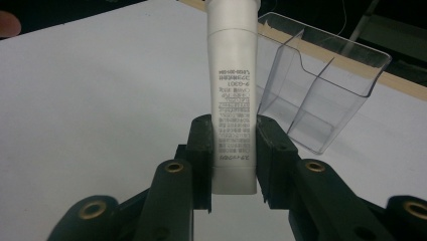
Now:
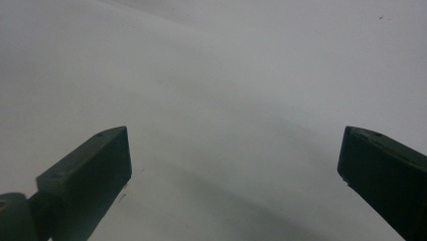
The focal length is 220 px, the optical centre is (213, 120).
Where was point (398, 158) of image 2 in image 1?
on the gripper
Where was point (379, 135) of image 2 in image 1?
on the gripper
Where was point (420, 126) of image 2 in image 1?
out of view
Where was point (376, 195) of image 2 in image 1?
on the gripper
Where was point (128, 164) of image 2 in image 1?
on the gripper
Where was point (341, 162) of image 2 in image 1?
on the gripper
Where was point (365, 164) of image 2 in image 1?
on the gripper
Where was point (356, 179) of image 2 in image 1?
on the gripper
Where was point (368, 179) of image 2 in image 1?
on the gripper
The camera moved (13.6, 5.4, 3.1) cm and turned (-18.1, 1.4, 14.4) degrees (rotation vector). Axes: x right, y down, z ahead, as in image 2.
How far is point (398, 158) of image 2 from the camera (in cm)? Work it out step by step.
Same point in image 1: it moves with the camera, so can't triangulate
Estimated depth ≈ 6.6 cm
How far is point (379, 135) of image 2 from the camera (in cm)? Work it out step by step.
Same point in image 1: it moves with the camera, so can't triangulate
Estimated depth ≈ 7.9 cm
